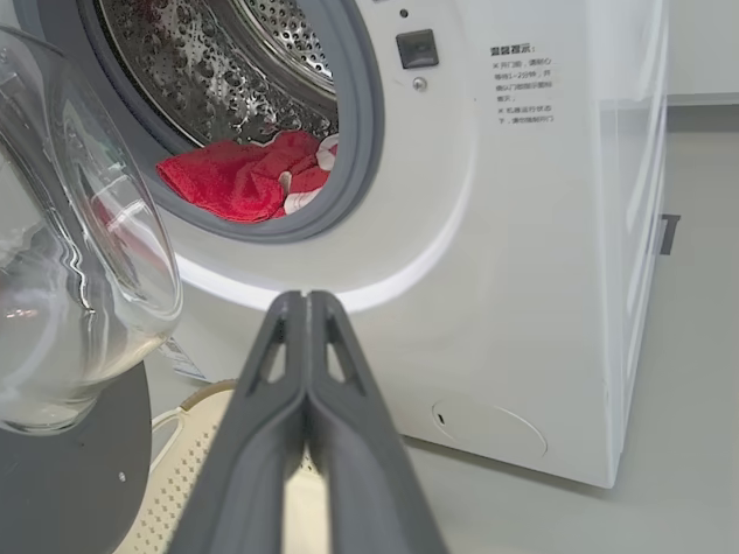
<question>For the point at column 180, row 16 and the point at column 527, row 335, whose distance to the camera is larger?</question>
<answer>point at column 180, row 16</answer>
<question>Along the viewing direction, how far away is the point at column 165, row 263, in centimeters? A rough figure will do. Leave out the unit.</question>
<answer>34</answer>
<question>What distance separates the point at column 14, row 30 from the camera, in centimeters? A rough figure will do. Leave out the unit.</question>
<answer>32</answer>
<question>The point at column 187, row 162 vs the point at column 507, row 14, which is nearer the lens?</question>
<answer>point at column 507, row 14</answer>
<question>Camera distance of the point at column 404, row 172, in centimeters? A rough figure will do. Leave out the unit.</question>
<answer>38</answer>
<question>Checking: how far is the point at column 14, row 30 from the point at column 404, row 172, in centimeters? A rough figure will do. Leave out the unit.</question>
<answer>26</answer>
